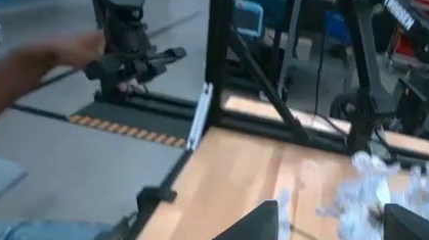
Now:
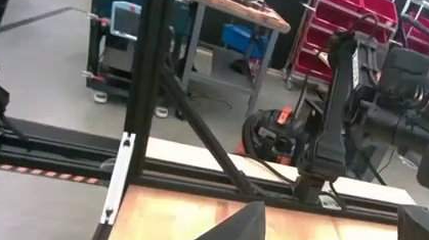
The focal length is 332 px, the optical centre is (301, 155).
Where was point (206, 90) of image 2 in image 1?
[304, 76]
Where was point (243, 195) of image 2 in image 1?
[299, 140]
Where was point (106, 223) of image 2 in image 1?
[190, 149]
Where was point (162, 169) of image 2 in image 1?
[236, 116]
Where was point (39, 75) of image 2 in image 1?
[173, 68]
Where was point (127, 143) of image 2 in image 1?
[206, 91]
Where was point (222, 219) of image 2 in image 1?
[278, 155]
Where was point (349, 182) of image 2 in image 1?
[409, 140]
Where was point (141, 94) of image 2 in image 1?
[215, 52]
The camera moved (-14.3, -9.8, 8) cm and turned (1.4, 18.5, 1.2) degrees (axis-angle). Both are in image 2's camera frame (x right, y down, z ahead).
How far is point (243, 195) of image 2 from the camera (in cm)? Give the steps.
Match in image 1: (299, 140)
Lens distortion: small
Corrected for the turn = (299, 140) rotated by (-1.4, -18.5, -1.2) degrees = (187, 149)
Parallax in x = 187 − 243 = -56 px
Pixels from centre = 187 − 301 = -114 px
Depth = (focal length × move right − pixels from centre × move ahead) / parallax = (332 × (-14.3) − (-114) × 8) / (-56) = (-4747.6 − (-912)) / (-56) = -3835.6 / (-56) = 68.5 cm
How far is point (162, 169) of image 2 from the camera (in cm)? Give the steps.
Match in image 1: (236, 116)
Lens distortion: small
Corrected for the turn = (236, 116) rotated by (-1.4, -18.5, -1.2) degrees = (112, 123)
Parallax in x = 112 − 162 = -50 px
Pixels from centre = 112 − 301 = -189 px
Depth = (focal length × move right − pixels from centre × move ahead) / parallax = (332 × (-14.3) − (-189) × 8) / (-50) = (-4747.6 − (-1512)) / (-50) = -3235.6 / (-50) = 64.7 cm
